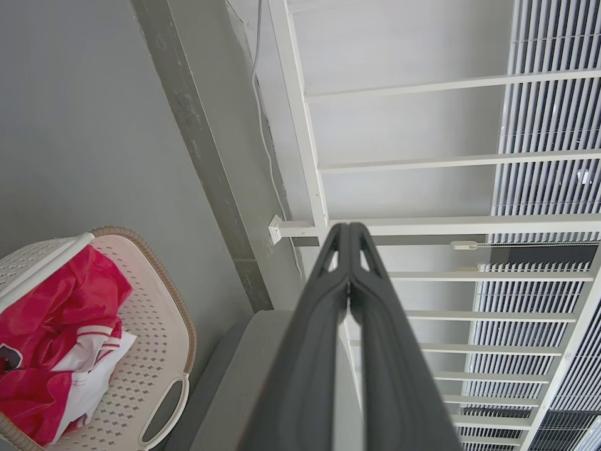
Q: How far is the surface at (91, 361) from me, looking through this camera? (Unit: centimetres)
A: around 43.7 cm
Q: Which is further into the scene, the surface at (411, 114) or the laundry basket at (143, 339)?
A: the surface at (411, 114)
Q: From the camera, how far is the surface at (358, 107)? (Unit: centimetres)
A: around 94.4 cm
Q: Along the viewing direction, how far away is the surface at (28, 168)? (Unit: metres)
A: around 0.432 m
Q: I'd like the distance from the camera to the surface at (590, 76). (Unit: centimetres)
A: around 57.1 cm
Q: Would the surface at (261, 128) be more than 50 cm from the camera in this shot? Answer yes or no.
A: yes
